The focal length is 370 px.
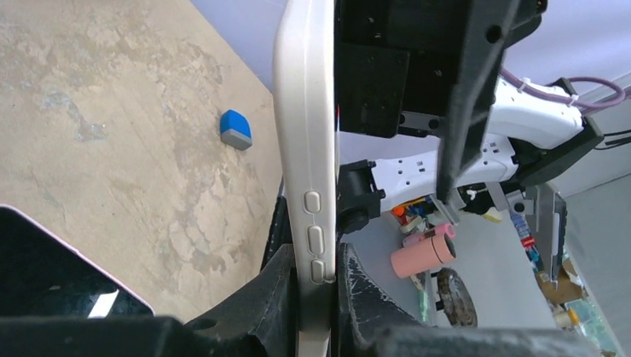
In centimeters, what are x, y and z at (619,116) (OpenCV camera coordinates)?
(61.8, -12.7, 70.2)

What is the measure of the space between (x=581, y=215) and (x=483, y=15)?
3.423 m

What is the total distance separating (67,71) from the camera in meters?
0.378

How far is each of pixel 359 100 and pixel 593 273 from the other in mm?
3187

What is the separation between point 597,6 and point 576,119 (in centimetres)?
32.6

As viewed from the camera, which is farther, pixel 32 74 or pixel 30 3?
pixel 30 3

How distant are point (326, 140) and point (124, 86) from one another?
41.5 centimetres

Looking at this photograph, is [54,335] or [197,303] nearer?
[54,335]

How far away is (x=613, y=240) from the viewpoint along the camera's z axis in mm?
2601

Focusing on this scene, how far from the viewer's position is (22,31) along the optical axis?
35.9cm

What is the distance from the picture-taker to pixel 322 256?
0.104 m

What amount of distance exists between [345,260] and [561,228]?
0.685 m

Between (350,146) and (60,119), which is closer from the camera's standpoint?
(60,119)

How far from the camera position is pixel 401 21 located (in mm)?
189

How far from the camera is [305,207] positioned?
0.096 metres

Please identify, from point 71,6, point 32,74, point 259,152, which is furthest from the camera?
point 259,152

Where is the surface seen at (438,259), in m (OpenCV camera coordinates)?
(0.271, 0.178, 0.783)

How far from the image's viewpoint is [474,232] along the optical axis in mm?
2921

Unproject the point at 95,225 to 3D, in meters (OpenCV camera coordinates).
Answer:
(-0.193, 0.041, 0.331)

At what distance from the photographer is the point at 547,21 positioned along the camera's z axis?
605 mm

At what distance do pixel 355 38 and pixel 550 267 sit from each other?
673 mm

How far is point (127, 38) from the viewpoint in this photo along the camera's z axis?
1.525 feet

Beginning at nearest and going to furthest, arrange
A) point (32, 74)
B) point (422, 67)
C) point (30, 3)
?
1. point (422, 67)
2. point (32, 74)
3. point (30, 3)
